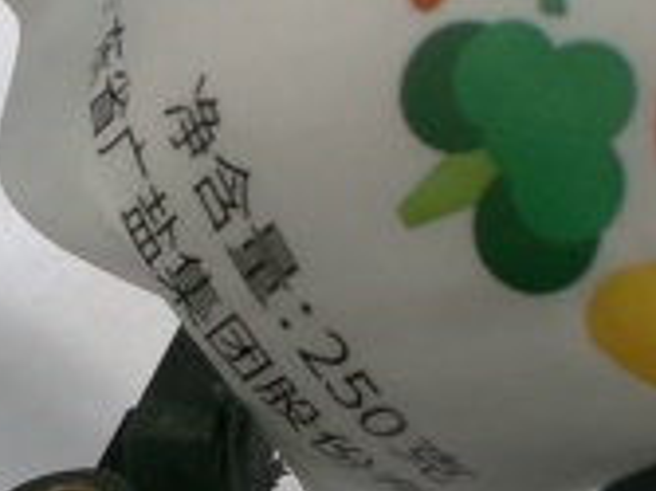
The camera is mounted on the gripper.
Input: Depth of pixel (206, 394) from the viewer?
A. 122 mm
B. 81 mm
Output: B.
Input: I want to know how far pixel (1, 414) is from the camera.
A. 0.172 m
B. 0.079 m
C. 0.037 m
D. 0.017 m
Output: A.
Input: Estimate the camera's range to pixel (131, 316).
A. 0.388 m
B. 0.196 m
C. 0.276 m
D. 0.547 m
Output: B.
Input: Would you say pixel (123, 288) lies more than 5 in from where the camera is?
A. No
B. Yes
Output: B.
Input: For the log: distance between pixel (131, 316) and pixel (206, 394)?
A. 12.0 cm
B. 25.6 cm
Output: A.
